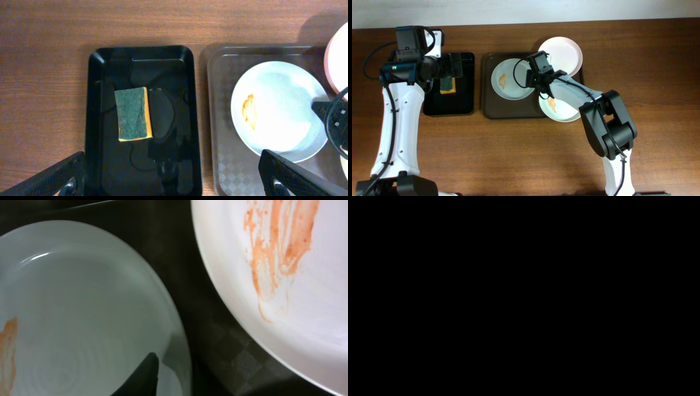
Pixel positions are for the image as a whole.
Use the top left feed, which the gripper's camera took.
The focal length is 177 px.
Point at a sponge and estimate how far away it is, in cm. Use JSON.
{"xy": [134, 113], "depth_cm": 30.6}
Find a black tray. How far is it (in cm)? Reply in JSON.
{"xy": [103, 60], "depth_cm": 34.5}
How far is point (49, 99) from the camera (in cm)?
33.8
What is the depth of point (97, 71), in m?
0.334
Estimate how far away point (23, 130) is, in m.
0.327
